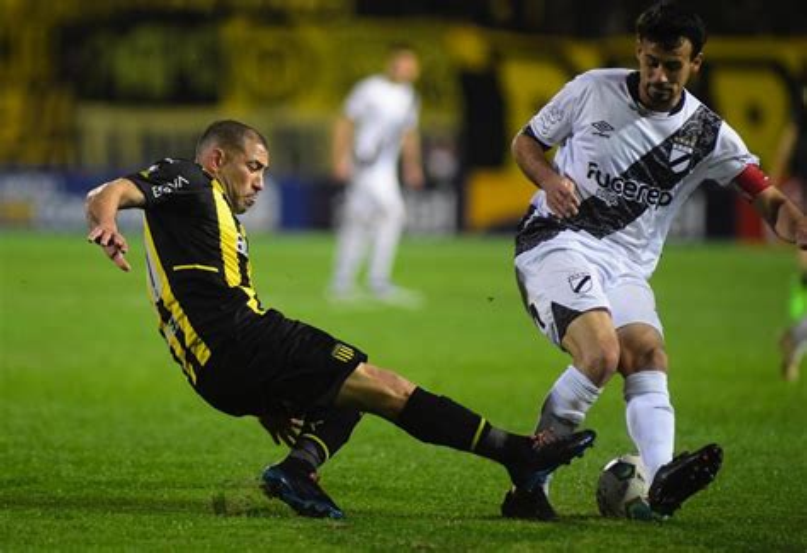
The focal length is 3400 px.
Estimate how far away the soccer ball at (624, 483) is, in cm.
1357.0
